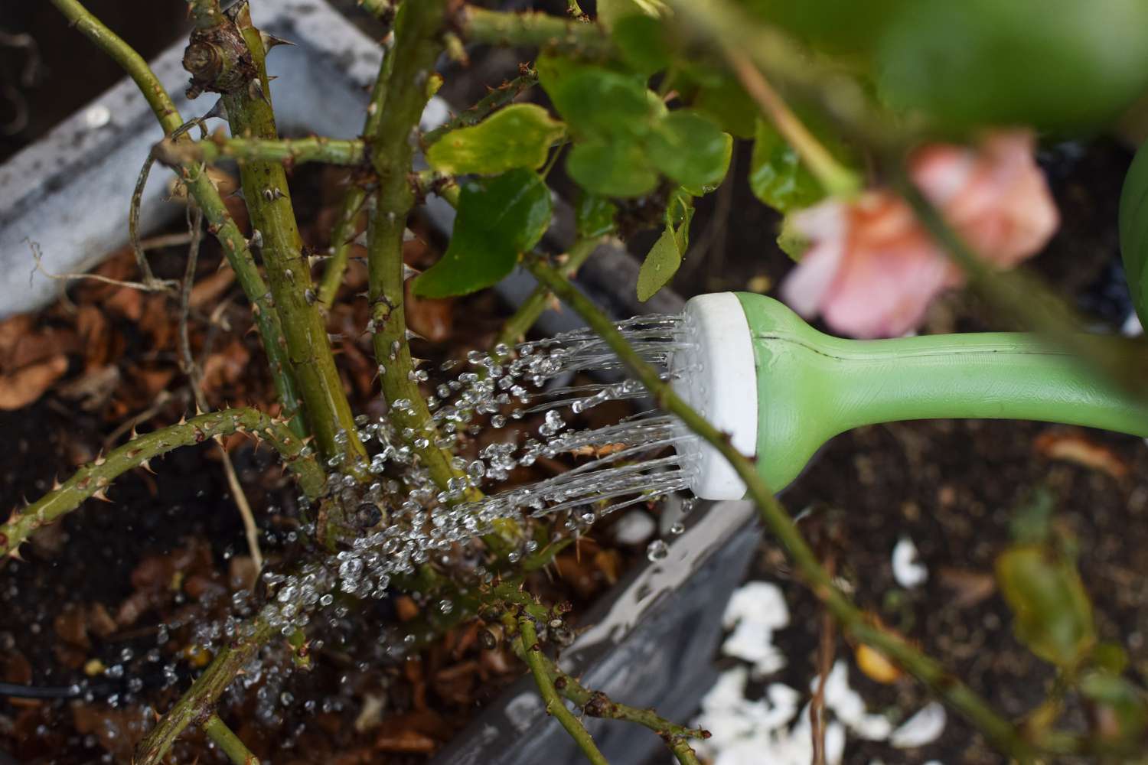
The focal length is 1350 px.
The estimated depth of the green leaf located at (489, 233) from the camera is 0.343 m.
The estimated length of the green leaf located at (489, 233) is 0.040 m.
